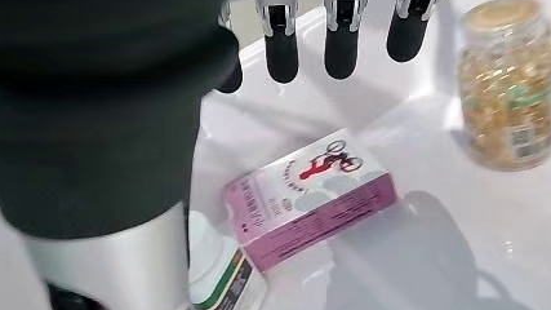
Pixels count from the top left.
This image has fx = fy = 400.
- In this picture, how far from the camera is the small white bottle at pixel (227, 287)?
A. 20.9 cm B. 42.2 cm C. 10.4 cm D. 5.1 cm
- A. 20.9 cm
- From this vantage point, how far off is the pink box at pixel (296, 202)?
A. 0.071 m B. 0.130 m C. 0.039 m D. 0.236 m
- D. 0.236 m
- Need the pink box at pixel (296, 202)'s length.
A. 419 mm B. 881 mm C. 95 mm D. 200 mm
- C. 95 mm
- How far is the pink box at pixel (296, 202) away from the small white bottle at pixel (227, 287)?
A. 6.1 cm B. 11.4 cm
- A. 6.1 cm
